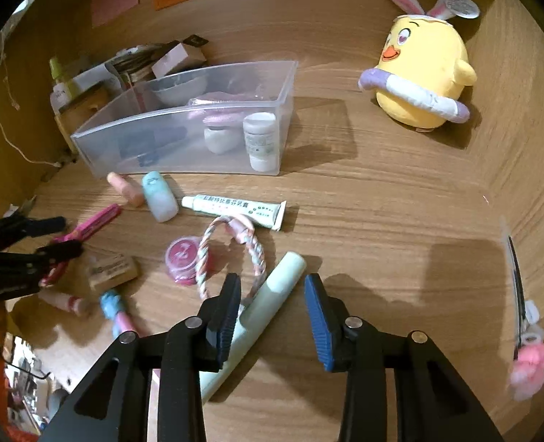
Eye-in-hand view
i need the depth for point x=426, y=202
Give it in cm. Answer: About 16.9 cm
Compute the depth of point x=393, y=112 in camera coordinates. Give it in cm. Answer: About 23.8 cm
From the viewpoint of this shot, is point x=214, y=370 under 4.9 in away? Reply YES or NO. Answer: YES
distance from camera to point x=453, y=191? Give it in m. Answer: About 0.176 m
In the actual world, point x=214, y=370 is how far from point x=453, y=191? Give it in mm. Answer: About 253 mm
